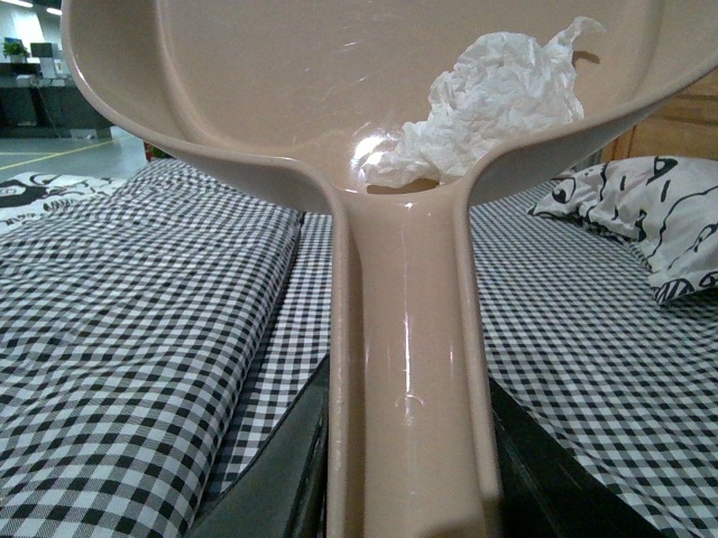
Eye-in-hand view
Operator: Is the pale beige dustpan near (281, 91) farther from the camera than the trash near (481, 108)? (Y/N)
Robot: Y
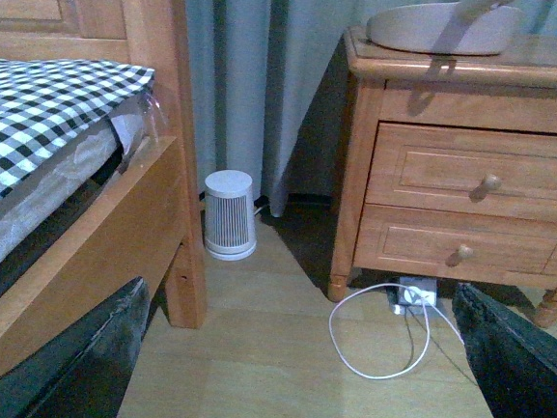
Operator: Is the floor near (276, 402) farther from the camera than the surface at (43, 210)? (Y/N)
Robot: Y
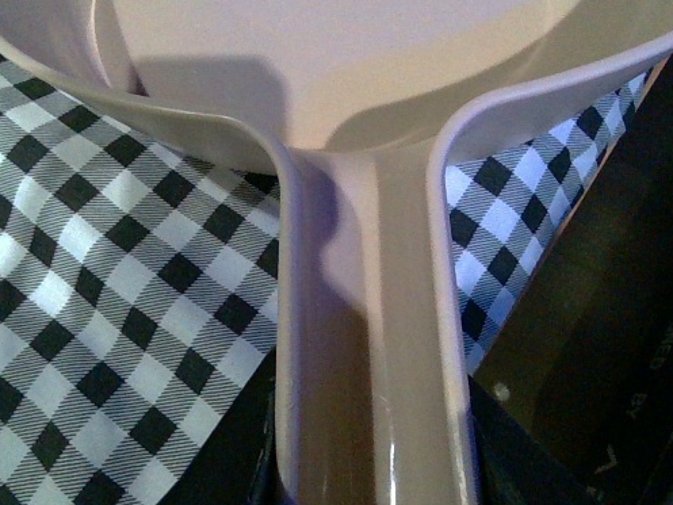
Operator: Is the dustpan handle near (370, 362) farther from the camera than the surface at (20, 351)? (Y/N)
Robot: N
